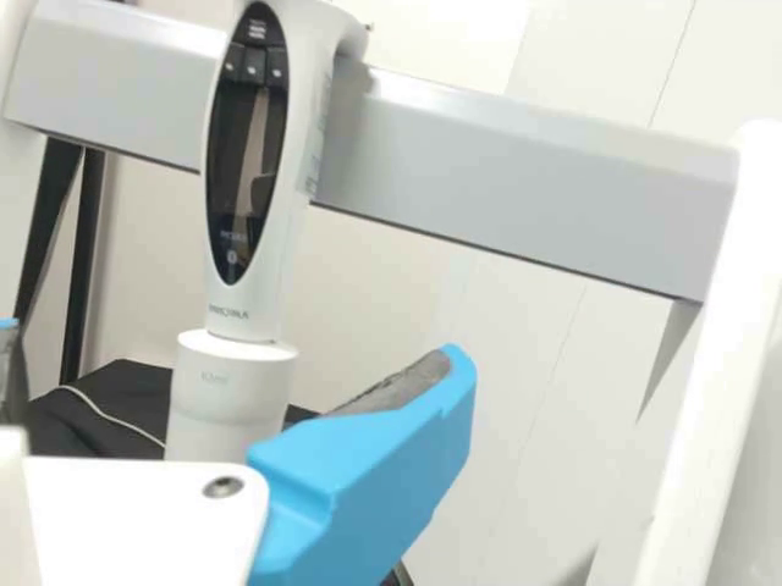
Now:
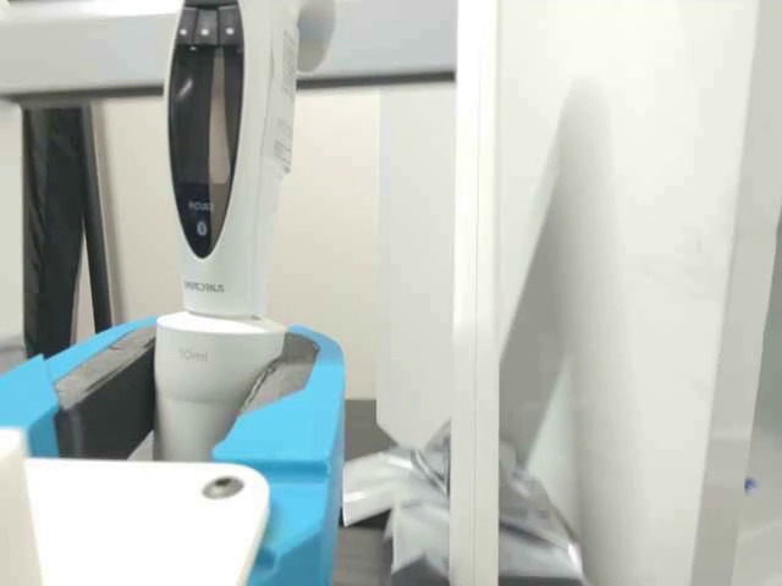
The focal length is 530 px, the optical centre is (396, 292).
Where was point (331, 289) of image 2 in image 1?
[347, 287]
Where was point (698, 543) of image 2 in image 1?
out of view
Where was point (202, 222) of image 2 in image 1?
moved
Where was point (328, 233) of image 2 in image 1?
[359, 228]
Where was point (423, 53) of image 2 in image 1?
[669, 256]
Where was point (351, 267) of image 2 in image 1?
[374, 270]
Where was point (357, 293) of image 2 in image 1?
[373, 298]
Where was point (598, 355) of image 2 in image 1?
out of view
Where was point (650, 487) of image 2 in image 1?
out of view
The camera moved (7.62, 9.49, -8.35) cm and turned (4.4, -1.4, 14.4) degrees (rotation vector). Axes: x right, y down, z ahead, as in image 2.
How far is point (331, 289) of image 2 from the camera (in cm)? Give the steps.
Match in image 1: (347, 287)
Lens distortion: small
Corrected for the turn = (347, 287) rotated by (-4.4, 1.4, -14.4) degrees = (365, 338)
Parallax in y = 338 - 289 = 49 px
Pixels from centre = 338 - 292 = 46 px
Depth = (focal length * move down - pixels from centre * move ahead) / parallax = (530 * 9.49 - 46 * (-8.35)) / 49 = (5029.7 - (-384.1)) / 49 = 5413.8 / 49 = 110.5 cm
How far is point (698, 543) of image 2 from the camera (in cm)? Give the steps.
Match in image 1: out of view, so can't triangulate
Depth: about 24.4 cm
